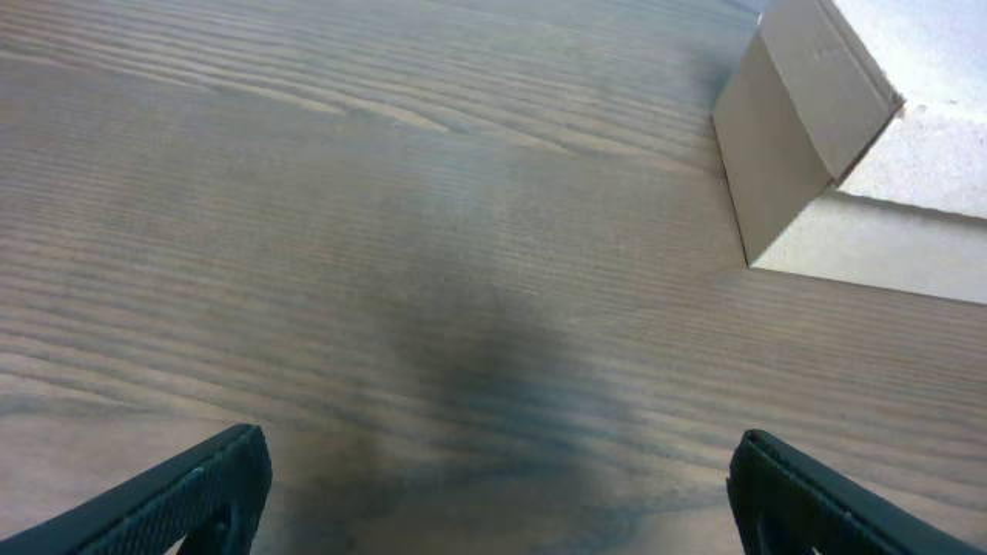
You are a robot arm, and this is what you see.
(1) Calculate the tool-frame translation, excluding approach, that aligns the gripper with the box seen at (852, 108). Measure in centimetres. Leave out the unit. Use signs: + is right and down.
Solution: (14.3, -4.6)
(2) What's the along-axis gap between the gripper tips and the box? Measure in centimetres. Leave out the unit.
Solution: 14.0
